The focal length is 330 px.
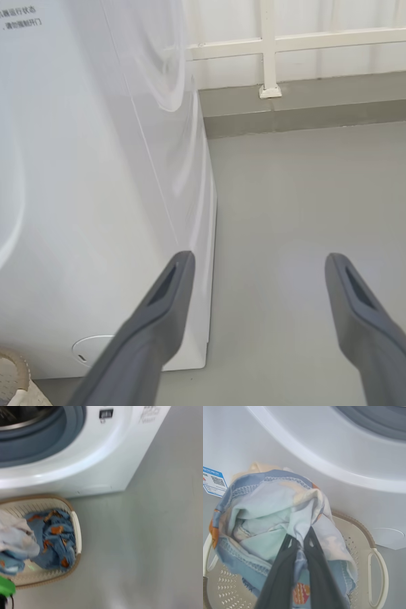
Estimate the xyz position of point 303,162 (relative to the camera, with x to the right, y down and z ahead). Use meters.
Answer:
(0.259, -0.105, 0.838)

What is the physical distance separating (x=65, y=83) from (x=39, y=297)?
0.24 m

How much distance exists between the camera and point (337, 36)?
0.87m

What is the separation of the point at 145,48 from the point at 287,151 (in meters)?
0.65

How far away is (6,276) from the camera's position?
1.119 ft

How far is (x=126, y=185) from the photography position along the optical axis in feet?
0.85

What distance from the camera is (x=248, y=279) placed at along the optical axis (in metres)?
0.58

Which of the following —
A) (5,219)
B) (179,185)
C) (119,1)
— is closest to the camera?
(119,1)

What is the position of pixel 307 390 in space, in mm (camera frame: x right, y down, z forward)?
(136, 245, 415)

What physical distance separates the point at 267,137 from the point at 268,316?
605 millimetres

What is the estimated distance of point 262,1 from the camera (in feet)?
2.69

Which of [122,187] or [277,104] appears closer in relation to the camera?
[122,187]

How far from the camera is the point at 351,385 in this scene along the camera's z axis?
1.331 feet

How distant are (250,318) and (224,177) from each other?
410 mm

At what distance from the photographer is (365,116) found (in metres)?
0.94

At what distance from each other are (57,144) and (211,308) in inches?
15.21

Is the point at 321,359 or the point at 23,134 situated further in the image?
the point at 321,359

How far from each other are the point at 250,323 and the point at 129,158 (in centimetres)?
36.4

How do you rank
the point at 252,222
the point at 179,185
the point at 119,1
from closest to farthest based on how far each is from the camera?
the point at 119,1, the point at 179,185, the point at 252,222

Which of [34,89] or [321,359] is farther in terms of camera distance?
[321,359]

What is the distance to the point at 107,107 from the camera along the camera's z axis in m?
0.22

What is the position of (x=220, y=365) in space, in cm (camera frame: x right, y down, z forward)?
(2.5, 23.1, 46.7)

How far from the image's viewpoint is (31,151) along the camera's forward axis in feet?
0.81
